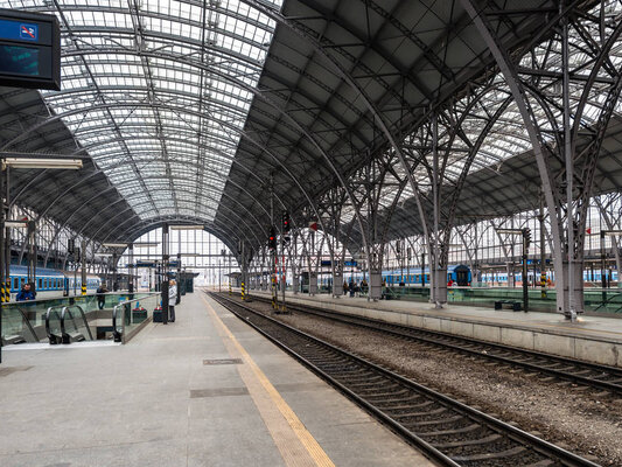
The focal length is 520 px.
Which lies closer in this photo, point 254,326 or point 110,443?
point 110,443

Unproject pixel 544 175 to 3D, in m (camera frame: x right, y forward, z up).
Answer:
(7.83, 17.43, 1.94)

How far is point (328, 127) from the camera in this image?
3643 cm

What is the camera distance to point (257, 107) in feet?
129

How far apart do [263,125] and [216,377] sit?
1339 inches

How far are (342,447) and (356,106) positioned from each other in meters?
27.9

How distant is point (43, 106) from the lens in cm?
4070

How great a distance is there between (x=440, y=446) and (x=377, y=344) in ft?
36.7

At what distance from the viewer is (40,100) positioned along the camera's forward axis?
129ft

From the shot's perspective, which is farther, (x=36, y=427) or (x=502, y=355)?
(x=502, y=355)

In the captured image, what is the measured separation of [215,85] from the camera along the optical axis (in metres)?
39.9

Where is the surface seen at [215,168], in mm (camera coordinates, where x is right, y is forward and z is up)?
(-12148, 65176, 8216)

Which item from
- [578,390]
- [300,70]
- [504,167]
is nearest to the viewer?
[578,390]

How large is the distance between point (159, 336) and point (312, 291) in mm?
39871

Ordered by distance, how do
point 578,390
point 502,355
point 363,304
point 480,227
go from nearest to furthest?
point 578,390 < point 502,355 < point 363,304 < point 480,227

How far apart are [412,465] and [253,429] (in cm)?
210

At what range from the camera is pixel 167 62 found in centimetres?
3773

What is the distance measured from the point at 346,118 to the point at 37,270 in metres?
31.4

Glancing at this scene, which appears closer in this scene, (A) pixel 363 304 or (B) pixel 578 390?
(B) pixel 578 390

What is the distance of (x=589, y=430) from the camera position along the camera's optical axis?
24.2ft

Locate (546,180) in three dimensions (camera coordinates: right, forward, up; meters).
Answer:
(7.91, 17.44, 1.78)

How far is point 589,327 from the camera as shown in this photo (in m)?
16.5

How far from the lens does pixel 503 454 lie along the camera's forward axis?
6.03 meters
